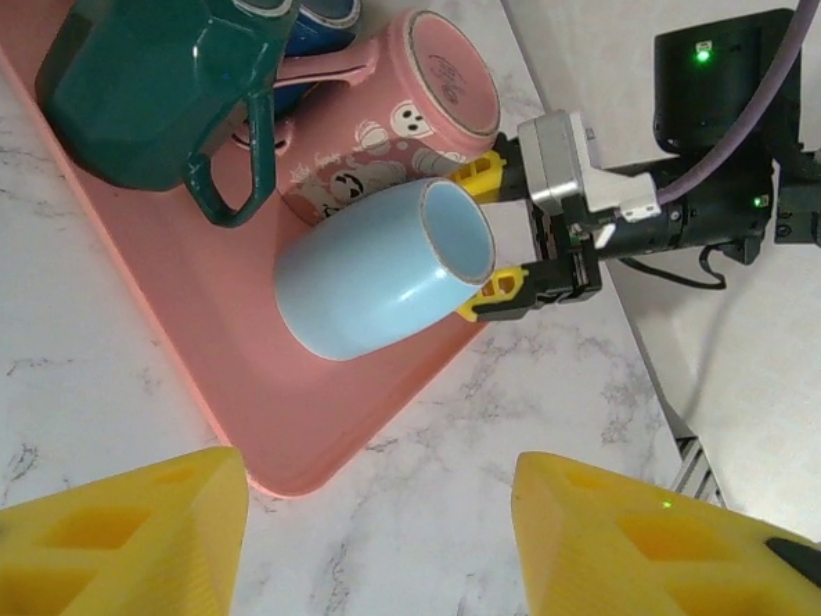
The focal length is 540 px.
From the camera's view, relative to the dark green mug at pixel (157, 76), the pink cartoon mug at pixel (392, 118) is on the right.
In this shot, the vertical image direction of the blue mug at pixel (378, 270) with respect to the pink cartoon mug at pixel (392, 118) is down.
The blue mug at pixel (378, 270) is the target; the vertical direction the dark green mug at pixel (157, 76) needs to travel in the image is down.
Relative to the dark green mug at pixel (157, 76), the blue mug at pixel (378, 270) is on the right in the image.
